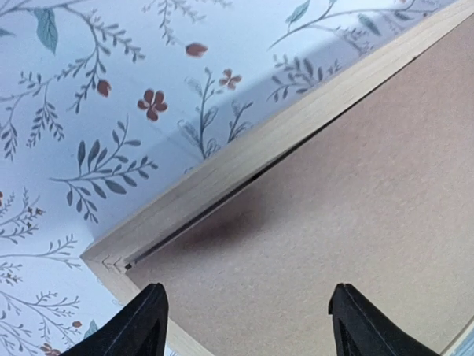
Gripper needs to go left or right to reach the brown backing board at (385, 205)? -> right
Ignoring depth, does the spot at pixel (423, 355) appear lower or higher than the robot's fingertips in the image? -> lower
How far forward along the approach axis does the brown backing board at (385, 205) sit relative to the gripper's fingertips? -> 61 mm
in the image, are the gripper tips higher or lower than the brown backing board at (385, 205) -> lower
